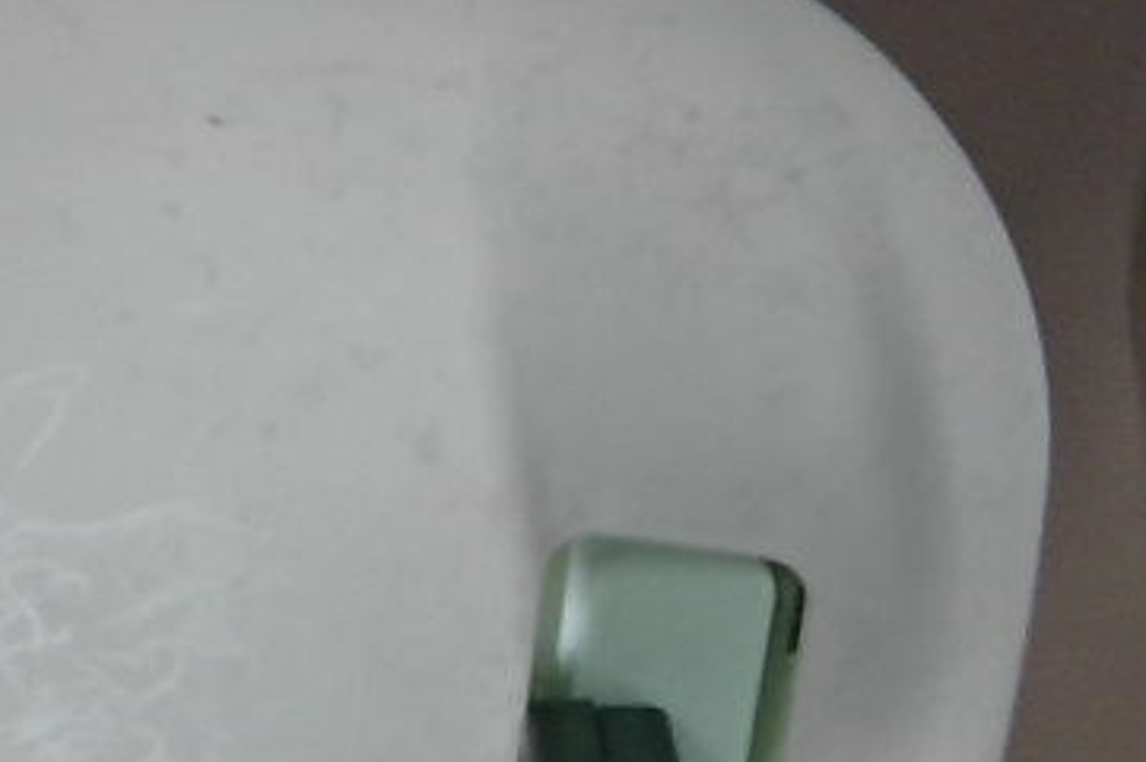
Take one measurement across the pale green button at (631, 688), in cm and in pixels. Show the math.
Physical span ~ 2.6 cm
Edges: (532, 671), (779, 714)
Span in the image = sqrt((779 - 532)**2 + (714 - 671)**2) = 251 px
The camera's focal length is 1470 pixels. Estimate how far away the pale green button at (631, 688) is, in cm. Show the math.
Distance from the camera = focal length * physical span / span in the image = 1470 * 2.6 / 251 = 15.2 cm
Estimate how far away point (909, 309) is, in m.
0.149
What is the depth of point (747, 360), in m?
0.148
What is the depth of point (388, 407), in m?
0.150
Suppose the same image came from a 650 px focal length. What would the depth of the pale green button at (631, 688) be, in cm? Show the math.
Distance from the camera = focal length * physical span / span in the image = 650 * 2.6 / 251 = 6.7 cm
